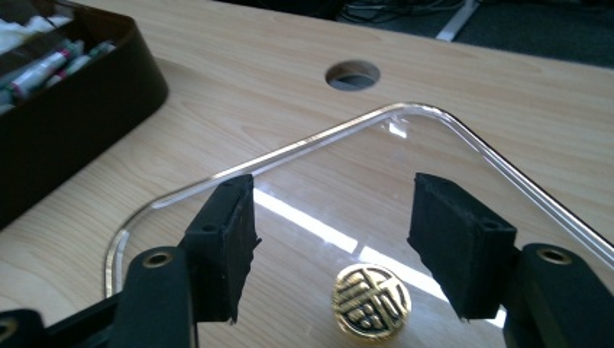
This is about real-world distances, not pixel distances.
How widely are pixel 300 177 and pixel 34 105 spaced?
0.18 meters

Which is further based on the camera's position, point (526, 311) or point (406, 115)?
point (406, 115)

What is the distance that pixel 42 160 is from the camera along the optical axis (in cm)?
22.1

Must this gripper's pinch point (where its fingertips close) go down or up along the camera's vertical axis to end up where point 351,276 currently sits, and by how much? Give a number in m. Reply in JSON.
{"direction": "down", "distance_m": 0.040}

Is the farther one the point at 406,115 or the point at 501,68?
the point at 501,68

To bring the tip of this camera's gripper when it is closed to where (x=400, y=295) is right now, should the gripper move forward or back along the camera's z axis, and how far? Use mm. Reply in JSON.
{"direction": "forward", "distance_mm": 26}

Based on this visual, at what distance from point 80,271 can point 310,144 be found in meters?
0.17

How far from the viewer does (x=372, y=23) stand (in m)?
1.69

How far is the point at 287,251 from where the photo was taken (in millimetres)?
184

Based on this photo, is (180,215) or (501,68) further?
(501,68)

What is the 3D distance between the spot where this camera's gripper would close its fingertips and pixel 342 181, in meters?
0.10

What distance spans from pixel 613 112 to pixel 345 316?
245 millimetres

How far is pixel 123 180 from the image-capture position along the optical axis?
0.23 metres

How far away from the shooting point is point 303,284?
171mm

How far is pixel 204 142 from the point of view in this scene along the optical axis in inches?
9.93

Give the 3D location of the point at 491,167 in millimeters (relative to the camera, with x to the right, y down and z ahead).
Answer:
(122, -4, 206)

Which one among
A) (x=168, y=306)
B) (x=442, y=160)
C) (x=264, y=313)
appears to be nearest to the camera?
(x=168, y=306)

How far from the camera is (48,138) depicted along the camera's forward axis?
0.720 feet

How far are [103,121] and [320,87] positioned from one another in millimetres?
180

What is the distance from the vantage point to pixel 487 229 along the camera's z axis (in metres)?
0.07

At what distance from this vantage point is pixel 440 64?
11.16 inches

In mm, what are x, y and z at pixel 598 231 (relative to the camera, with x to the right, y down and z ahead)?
(160, 31, 171)

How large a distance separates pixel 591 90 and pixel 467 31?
155.0 centimetres

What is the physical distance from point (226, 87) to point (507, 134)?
0.778ft

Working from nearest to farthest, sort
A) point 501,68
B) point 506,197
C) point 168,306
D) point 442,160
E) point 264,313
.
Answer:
point 168,306, point 264,313, point 506,197, point 442,160, point 501,68

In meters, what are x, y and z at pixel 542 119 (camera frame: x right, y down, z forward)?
(0.172, -0.039, 0.227)

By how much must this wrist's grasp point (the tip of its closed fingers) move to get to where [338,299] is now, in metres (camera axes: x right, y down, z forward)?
(0.005, 0.049, 0.026)
